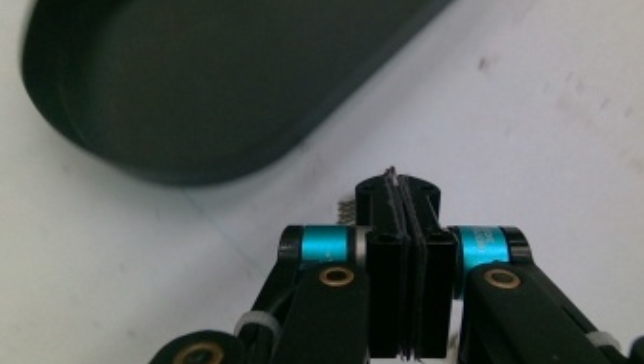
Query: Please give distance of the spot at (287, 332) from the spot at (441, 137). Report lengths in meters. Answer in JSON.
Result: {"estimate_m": 0.184}
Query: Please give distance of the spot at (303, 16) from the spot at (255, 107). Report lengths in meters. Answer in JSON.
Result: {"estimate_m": 0.065}
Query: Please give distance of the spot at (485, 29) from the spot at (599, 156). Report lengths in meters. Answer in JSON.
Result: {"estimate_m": 0.100}
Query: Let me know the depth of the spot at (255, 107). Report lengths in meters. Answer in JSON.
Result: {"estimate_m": 0.229}
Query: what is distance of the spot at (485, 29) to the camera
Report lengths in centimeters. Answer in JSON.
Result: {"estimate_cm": 24.4}
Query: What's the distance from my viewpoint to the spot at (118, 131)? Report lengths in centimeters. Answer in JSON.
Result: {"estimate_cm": 22.4}
